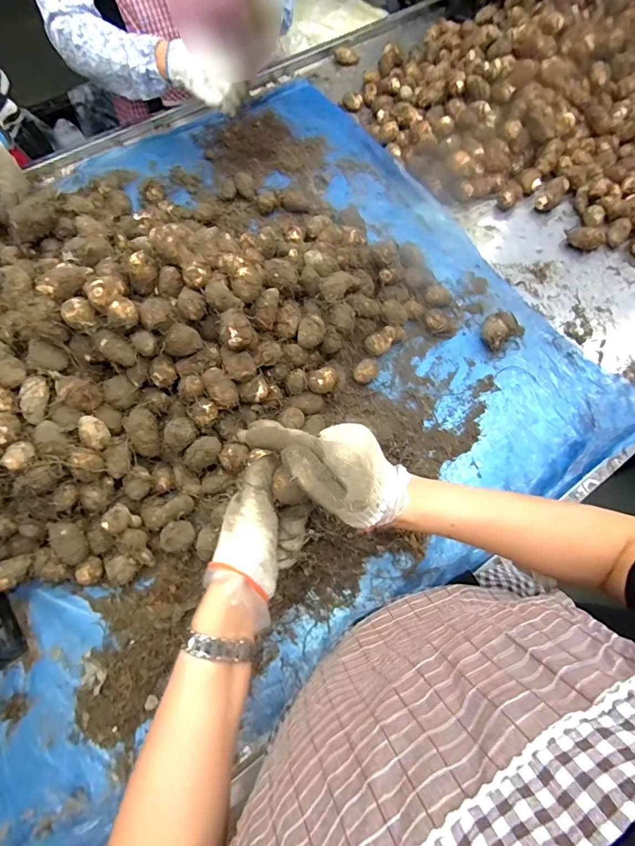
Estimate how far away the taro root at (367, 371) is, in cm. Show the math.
Endpoints: (366, 358), (366, 385)
Actual size ≈ 4.2 cm
Size in the image = 385 - 358 = 27 px
Focal length ≈ 410 px
Depth = focal length * actual size / size in the image = 410 * 4.2 / 27 = 63.8 cm
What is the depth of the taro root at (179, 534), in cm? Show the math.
Endpoints: (159, 537), (195, 537)
Actual size ≈ 4.9 cm
Size in the image = 195 - 159 = 36 px
Depth = focal length * actual size / size in the image = 410 * 4.9 / 36 = 55.8 cm
